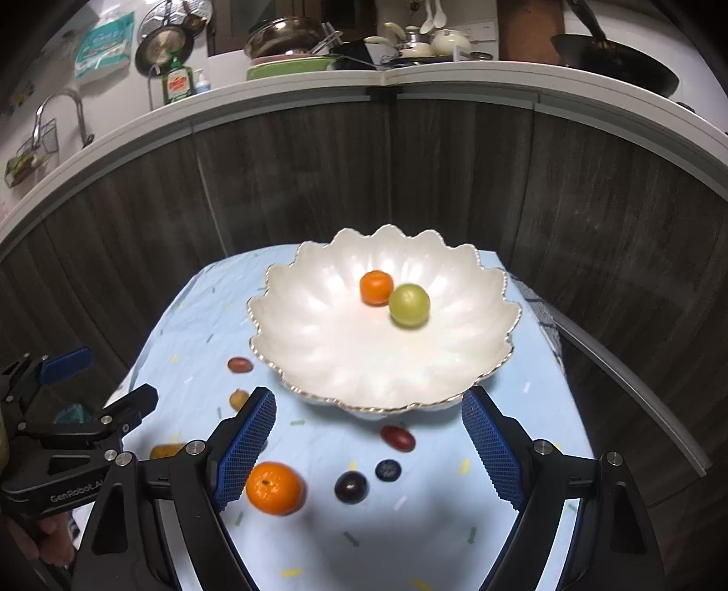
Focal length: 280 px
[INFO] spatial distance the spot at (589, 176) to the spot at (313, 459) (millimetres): 471
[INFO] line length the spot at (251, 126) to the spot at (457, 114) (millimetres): 395
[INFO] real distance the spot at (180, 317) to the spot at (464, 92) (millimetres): 606
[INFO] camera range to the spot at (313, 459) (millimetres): 222
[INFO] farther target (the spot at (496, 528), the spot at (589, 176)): spot at (589, 176)
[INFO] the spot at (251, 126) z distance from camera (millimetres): 429
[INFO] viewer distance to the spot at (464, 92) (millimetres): 358
